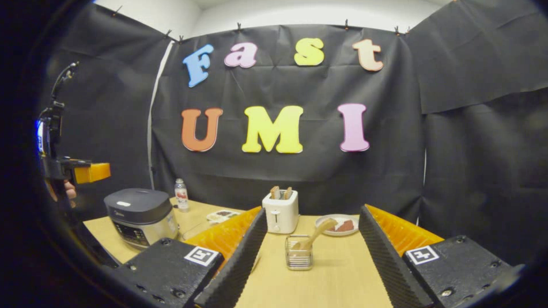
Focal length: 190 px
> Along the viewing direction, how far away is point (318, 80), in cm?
Close to 105 cm.
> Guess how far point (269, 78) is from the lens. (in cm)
111 cm.
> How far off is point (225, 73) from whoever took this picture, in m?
About 1.15 m.
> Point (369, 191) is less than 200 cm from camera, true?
yes
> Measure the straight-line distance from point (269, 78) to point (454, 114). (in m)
I get 1.15 m.
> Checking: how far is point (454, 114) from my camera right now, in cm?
It's roughly 59 cm from the lens.
